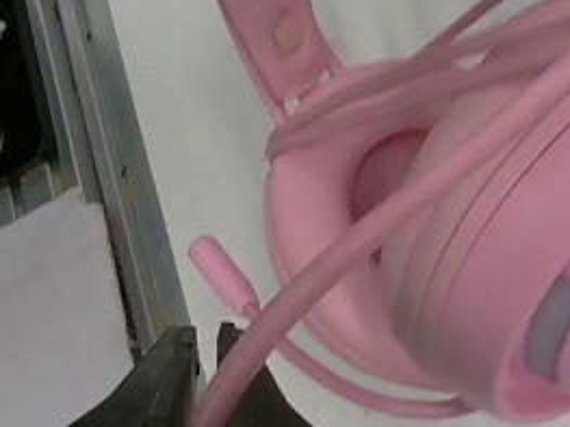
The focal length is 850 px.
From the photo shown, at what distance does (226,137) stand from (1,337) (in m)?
0.168

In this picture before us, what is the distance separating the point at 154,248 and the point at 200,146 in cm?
5.5

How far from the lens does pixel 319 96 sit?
0.894 feet

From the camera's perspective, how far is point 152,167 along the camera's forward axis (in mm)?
429

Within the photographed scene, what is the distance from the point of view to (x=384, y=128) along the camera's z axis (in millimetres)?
263

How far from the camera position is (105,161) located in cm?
44.8

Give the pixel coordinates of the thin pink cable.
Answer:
[261,345]

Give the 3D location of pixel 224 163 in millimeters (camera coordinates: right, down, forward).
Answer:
(-29, -24, 408)

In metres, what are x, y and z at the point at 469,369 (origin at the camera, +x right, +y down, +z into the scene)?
(0.040, 0.034, 0.187)

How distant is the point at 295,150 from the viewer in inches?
10.73

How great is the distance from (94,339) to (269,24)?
214mm

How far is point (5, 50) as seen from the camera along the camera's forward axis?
1.603 feet

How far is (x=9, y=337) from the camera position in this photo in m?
0.449

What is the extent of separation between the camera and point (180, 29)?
0.439m
